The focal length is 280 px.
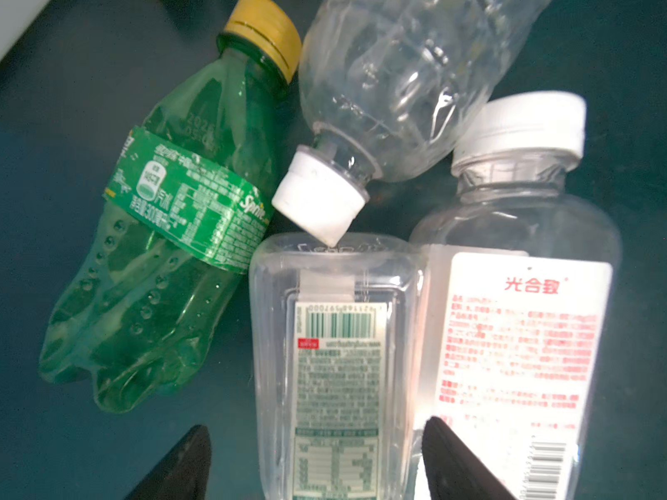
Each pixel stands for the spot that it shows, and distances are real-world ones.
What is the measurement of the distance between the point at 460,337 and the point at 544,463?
5.2 centimetres

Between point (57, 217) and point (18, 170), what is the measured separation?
2.9 centimetres

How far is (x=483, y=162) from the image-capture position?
107 mm

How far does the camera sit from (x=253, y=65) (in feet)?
0.368

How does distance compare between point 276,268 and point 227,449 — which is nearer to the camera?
point 276,268

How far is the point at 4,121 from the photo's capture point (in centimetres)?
13.4

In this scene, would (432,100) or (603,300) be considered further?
(603,300)

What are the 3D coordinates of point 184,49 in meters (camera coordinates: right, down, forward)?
(-0.072, -0.089, 0.135)

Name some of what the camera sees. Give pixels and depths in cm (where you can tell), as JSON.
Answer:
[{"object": "green-printed label", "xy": [337, 346], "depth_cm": 8.0}, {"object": "yellow cap", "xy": [265, 32], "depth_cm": 11.0}, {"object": "crumpled clear bottle", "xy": [392, 86]}, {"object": "red-printed label", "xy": [518, 325], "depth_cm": 9.9}]

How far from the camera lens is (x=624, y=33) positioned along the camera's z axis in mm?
139

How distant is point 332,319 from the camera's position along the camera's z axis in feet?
0.262

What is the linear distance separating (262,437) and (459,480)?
0.059 m

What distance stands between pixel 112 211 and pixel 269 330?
0.085 meters

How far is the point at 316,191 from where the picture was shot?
0.095 meters

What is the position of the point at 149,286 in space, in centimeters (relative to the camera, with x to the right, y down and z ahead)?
(-7.2, 1.4, 10.3)

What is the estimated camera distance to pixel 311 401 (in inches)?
3.16

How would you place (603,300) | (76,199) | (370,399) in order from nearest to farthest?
(370,399), (603,300), (76,199)

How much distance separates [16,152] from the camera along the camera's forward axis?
136 millimetres
